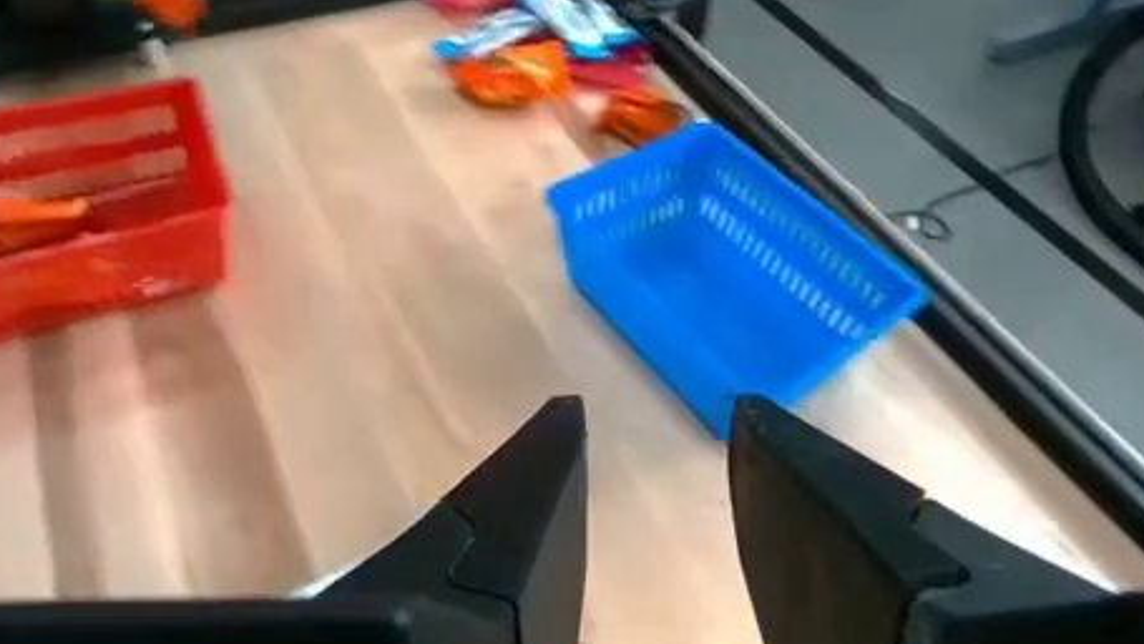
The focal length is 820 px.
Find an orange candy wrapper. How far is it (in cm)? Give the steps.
Position in the image: (516, 76)
Endpoints: (461, 90), (566, 64)
Size in the image = sqrt((566 - 461)^2 + (90 - 64)^2) = 108 px
Actual size ≈ 7.1 cm
Distance = focal length * actual size / size in the image = 820 * 7.1 / 108 = 53.9 cm
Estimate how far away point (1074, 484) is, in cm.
37.8
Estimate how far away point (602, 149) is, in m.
0.514
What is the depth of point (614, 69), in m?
0.564
